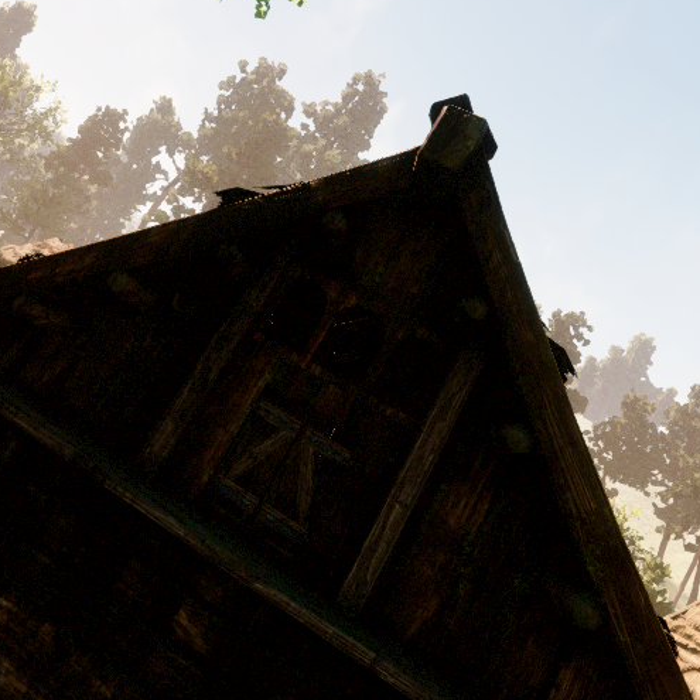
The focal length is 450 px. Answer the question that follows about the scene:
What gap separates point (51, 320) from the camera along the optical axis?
4058mm

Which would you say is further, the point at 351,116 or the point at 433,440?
the point at 351,116

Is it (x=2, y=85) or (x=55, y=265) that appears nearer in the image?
(x=55, y=265)

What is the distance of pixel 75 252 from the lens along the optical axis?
3.88m

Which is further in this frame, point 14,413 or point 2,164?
point 2,164

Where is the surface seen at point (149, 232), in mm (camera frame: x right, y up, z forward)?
(-1847, 1076, 3922)

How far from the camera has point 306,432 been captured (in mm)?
4243

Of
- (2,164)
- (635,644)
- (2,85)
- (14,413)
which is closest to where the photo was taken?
(635,644)

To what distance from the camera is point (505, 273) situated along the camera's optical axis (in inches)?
152

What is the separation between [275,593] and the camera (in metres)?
3.50

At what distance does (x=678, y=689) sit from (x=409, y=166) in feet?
14.1

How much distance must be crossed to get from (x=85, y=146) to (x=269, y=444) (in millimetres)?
69302

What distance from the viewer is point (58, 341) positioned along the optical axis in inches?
170

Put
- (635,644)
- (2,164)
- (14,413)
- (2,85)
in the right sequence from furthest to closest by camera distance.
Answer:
1. (2,164)
2. (2,85)
3. (14,413)
4. (635,644)

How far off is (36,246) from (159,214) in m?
25.8

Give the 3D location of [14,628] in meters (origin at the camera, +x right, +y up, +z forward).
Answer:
(-2.68, -2.21, 3.54)

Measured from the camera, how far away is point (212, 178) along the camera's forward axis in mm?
55030

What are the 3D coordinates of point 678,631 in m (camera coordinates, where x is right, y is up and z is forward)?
(12.86, -11.07, 20.12)

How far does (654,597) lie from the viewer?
1527 inches

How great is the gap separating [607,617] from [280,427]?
9.09 feet

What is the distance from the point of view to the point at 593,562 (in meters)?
3.50

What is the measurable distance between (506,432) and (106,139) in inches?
2801

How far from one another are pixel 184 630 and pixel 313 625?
3.41ft
